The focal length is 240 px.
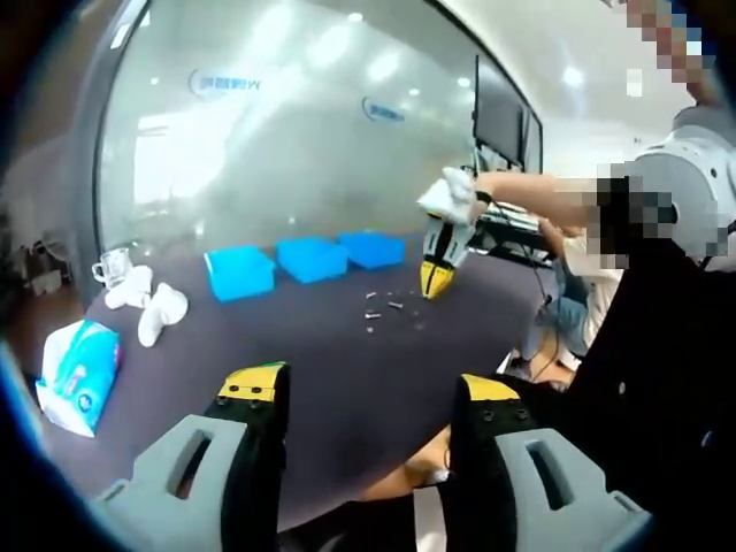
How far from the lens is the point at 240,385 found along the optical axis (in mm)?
82

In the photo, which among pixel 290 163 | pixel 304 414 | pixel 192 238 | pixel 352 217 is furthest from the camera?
pixel 352 217

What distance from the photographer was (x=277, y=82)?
1.845ft

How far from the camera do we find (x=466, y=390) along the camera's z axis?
8.8cm

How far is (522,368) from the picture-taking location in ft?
3.66

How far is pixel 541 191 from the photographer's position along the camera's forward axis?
0.32 metres

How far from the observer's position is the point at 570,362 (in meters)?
1.15

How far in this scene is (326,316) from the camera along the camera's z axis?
0.35 meters

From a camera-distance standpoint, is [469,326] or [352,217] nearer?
[469,326]

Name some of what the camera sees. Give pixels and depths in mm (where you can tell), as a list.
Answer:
- blue bins (312, 258): 456 mm
- tissue pack (78, 374)
- glass cup (112, 268)

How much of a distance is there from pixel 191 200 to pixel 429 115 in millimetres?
1106

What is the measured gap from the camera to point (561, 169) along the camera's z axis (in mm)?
2809

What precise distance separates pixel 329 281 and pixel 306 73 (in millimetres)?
704

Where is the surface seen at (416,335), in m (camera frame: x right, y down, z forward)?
(0.057, 0.094, 0.317)

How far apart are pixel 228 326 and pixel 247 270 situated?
0.11 meters

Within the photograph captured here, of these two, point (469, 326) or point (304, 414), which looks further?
point (469, 326)

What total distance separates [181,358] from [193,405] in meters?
0.08

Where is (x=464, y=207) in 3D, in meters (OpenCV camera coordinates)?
(0.126, -0.082, 0.320)
